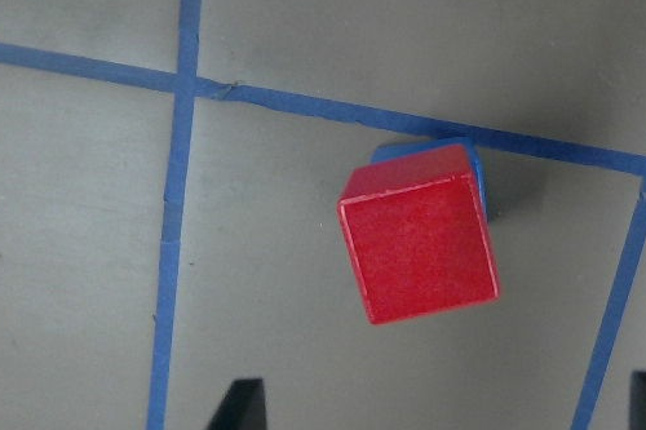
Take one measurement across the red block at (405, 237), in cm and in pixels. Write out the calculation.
Real span ≈ 4.9 cm
Opposite edges: (349, 251), (485, 219)
Span in pixels = √((485 − 349)² + (251 − 219)²) = 140 px
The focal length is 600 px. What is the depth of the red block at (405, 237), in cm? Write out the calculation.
Distance from the camera = focal length × real span / span in pixels = 600 × 4.9 / 140 = 21.0 cm
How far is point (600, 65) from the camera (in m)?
0.285
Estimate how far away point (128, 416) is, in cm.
34.3
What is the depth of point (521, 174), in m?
0.300
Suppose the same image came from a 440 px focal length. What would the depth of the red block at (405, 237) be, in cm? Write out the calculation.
Distance from the camera = focal length × real span / span in pixels = 440 × 4.9 / 140 = 15.4 cm
